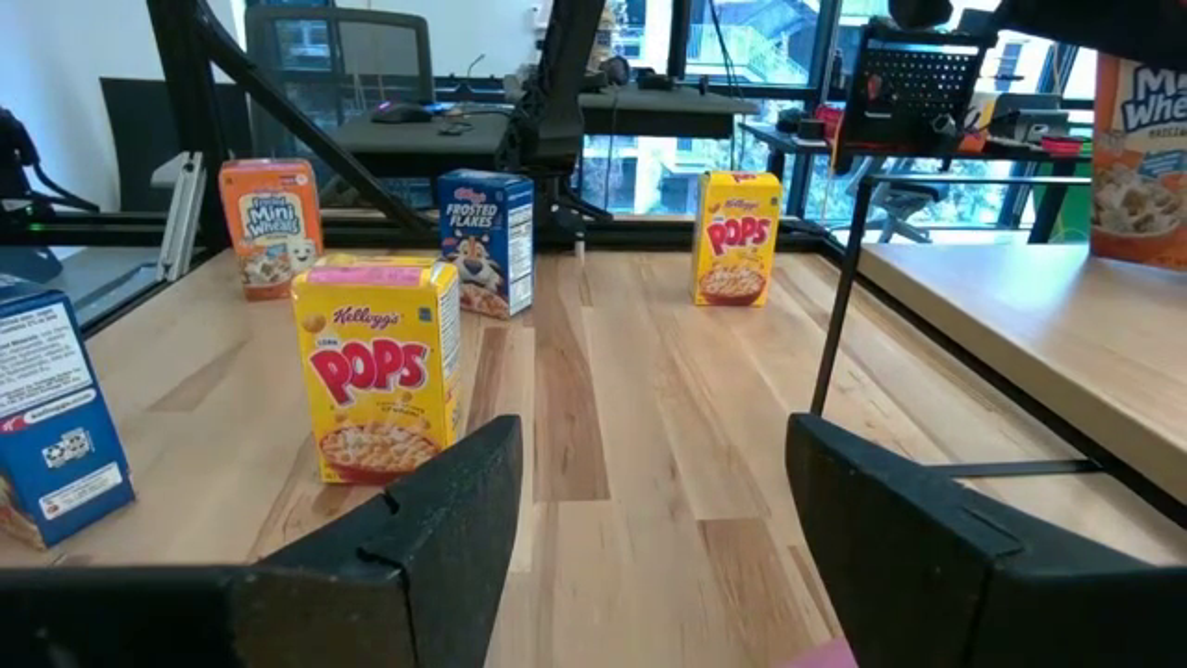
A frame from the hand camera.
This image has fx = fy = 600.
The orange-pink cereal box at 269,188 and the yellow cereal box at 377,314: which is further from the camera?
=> the orange-pink cereal box
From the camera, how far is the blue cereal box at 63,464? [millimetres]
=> 286 millimeters
